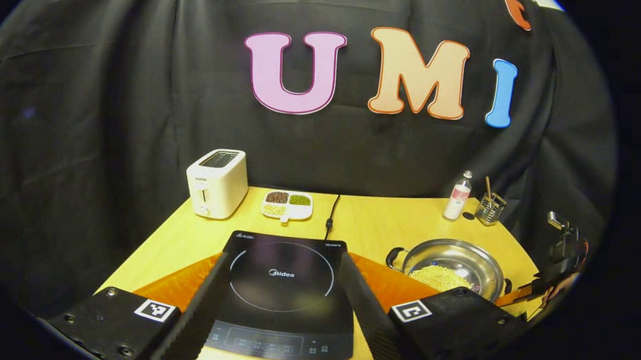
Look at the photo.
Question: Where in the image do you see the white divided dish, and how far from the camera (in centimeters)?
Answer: (287, 206), 67.6 cm

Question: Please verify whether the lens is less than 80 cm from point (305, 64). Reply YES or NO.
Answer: YES

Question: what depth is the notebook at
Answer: I'd need a view that shows the notebook, and this one doesn't.

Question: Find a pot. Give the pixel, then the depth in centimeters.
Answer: (451, 266), 44.3 cm

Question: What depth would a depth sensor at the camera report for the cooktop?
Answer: Approx. 35.2 cm

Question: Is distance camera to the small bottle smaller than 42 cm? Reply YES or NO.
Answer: NO

